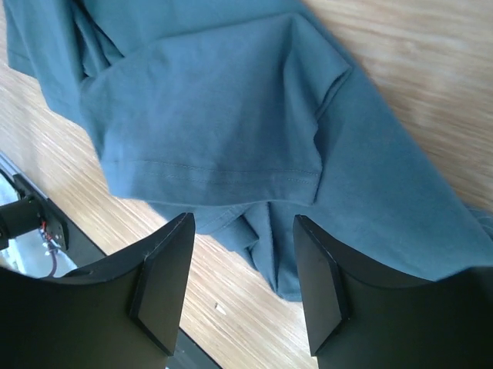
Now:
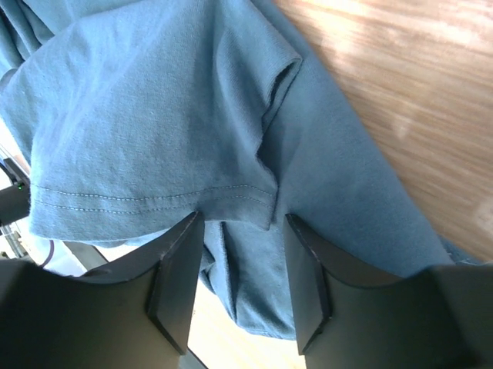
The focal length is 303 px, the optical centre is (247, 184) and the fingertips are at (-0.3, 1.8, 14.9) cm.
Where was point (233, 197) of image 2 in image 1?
[283, 180]
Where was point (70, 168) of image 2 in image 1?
[170, 145]
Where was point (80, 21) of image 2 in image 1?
[160, 42]
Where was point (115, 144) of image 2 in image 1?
[209, 126]
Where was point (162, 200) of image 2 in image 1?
[236, 174]
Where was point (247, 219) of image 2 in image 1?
[293, 197]
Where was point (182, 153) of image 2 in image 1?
[255, 137]
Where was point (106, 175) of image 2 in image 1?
[199, 150]
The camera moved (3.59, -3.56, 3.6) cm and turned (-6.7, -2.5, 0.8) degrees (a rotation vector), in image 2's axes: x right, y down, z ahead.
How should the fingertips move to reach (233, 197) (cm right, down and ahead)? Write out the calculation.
In image 1: (283, 180)
Lens distortion: small
With the camera's turn undone = (283, 180) rotated by (6.7, 2.5, -0.8) degrees = (297, 144)
Shift in x = 297 − 233 = 64 px
Pixels from centre = 297 − 247 = 50 px
Depth = (focal length × move right − pixels from centre × move ahead) / shift = (303 × 3.59 − 50 × 3.6) / 64 = (1087.77 − 180) / 64 = 907.77 / 64 = 14.2 cm
Right of the camera = (x − centre x) × depth / focal length = (233 − 247) × 14.2 / 303 = -0.7 cm
Down from the camera = (y − centre y) × depth / focal length = (197 − 184) × 14.2 / 303 = 0.6 cm
From the fingertips = (right, down, depth) − fingertips = (-0.7, 0.6, 14.2) − (-0.3, 1.8, 14.9) = (-0.4, -1.2, -0.7) cm
Between the fingers? maybe
